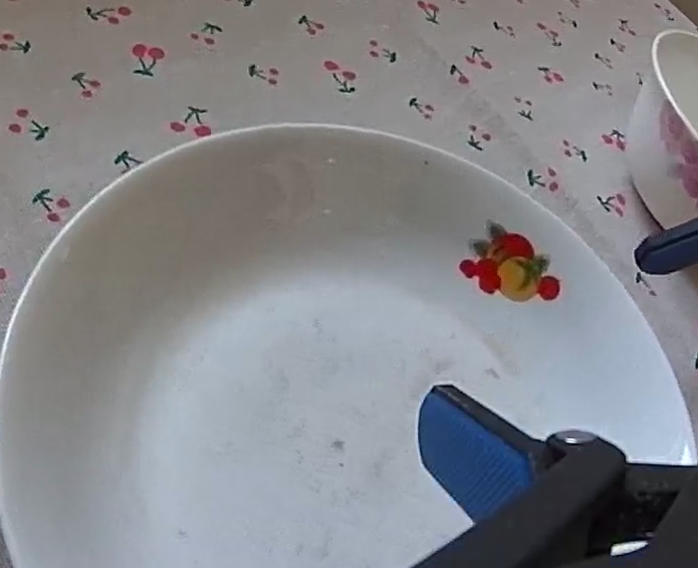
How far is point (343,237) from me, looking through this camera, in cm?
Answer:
21.6 cm
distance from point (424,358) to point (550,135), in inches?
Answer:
5.5 in
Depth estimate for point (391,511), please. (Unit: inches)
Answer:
7.3 in
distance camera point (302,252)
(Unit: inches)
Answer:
8.3 in
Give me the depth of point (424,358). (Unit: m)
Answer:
0.217 m
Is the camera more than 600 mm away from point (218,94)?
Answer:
no
